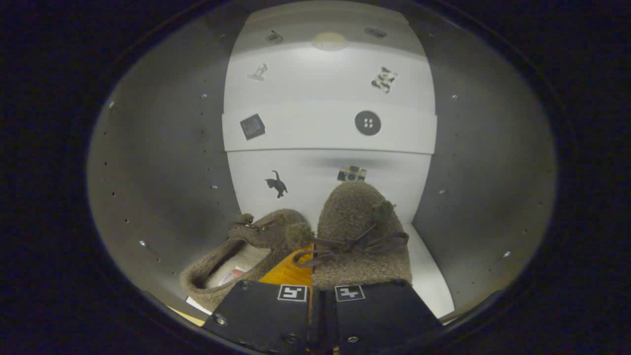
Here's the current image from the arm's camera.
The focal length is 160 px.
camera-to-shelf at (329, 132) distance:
9.0 in
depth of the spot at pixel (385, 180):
10.1 in
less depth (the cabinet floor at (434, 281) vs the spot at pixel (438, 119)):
the cabinet floor at (434, 281)
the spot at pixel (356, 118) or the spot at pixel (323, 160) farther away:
the spot at pixel (323, 160)
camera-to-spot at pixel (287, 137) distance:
9.3 in
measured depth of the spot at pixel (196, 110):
6.3 in
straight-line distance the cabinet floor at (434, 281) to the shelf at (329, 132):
12.4 in
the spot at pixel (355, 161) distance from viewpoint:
9.7 in
